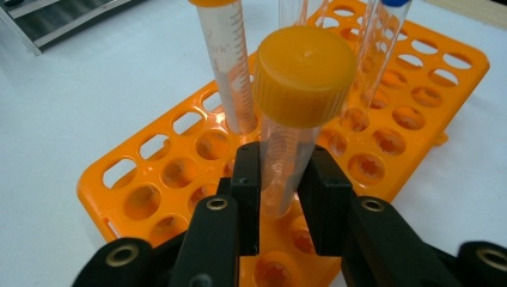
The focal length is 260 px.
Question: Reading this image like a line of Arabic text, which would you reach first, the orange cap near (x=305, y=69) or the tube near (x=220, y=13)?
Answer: the orange cap

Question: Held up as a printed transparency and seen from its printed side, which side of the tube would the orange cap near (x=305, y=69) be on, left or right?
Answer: right

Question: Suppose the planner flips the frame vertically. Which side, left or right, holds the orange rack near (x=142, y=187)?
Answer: left

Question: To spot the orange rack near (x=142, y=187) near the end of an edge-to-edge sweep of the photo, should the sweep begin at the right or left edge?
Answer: right

